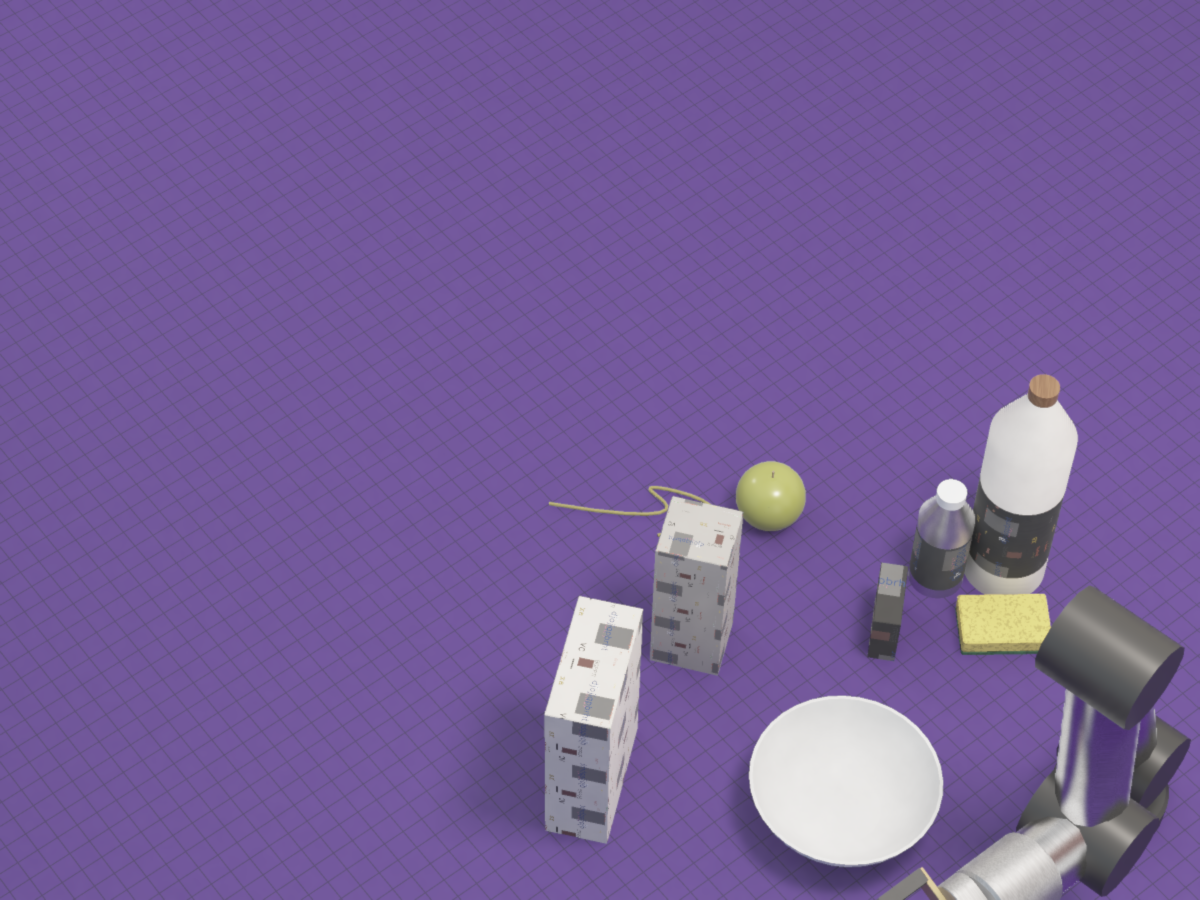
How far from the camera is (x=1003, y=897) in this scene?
241.7 cm

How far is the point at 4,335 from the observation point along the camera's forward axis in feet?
10.20

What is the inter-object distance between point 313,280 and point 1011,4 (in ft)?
3.19

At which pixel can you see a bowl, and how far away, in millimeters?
(846, 781), 2768 millimeters

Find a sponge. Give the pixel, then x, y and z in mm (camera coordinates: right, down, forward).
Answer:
(1001, 623), at (420, 182, 2860)

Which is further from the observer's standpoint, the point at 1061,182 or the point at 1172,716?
the point at 1061,182

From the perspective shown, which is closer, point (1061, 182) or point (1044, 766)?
point (1044, 766)

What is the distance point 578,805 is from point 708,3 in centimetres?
120.3

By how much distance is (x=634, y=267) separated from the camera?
125.25 inches

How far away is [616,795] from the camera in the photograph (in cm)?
272.7

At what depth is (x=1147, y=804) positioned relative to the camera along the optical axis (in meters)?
2.67

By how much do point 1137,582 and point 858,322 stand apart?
17.84 inches

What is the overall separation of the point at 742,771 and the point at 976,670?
27.7 centimetres

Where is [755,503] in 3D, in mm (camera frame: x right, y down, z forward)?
(166, 57, 2911)

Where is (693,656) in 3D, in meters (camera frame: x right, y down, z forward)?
(0.097, 0.214, 2.829)

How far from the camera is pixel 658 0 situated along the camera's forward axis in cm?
344.8

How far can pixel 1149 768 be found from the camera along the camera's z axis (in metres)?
2.62

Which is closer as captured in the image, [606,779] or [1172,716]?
[606,779]

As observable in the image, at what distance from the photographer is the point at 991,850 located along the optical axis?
2.46 metres
